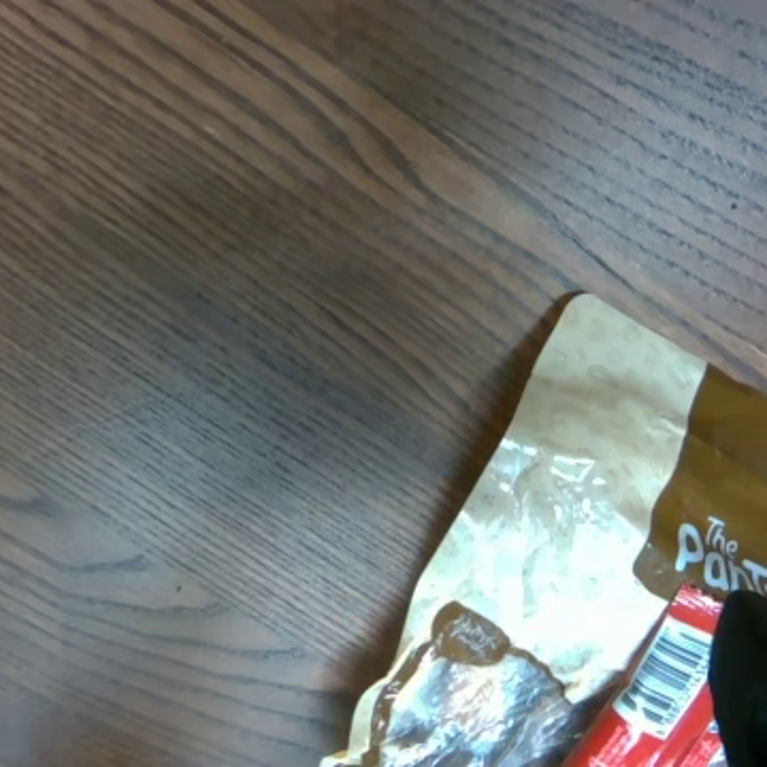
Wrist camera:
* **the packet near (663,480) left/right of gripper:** right
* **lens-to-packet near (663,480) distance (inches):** 7.3
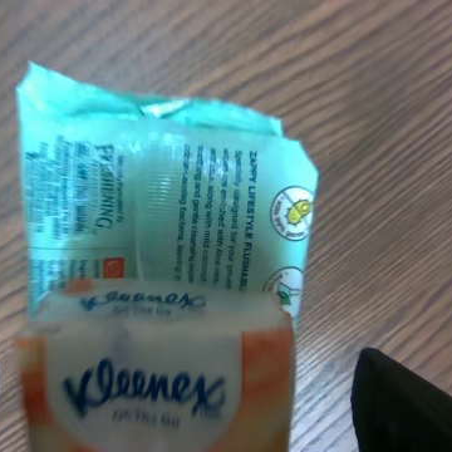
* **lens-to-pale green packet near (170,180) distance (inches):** 3.7
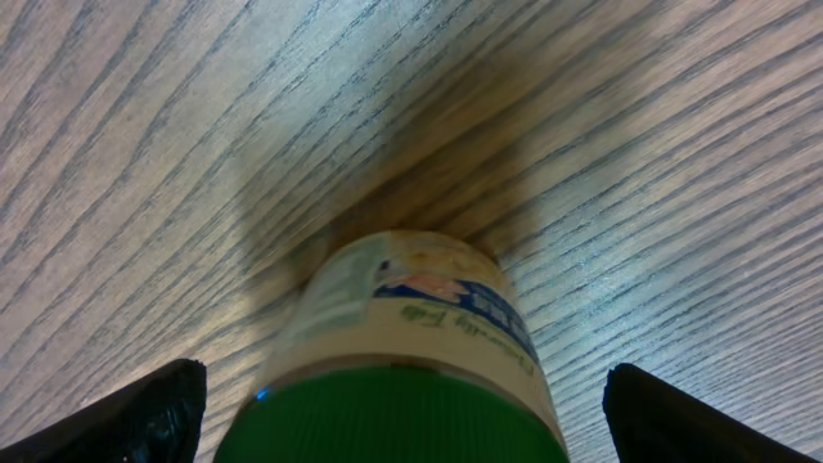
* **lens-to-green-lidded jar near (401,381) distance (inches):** 2.7
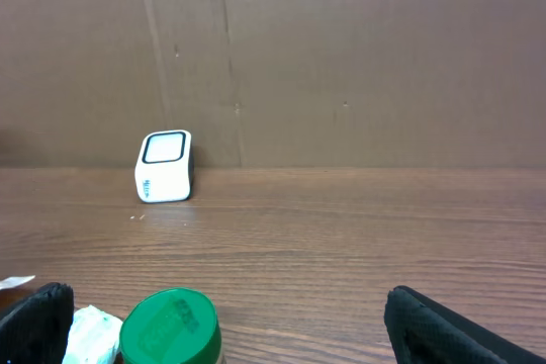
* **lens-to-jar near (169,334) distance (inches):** 8.4
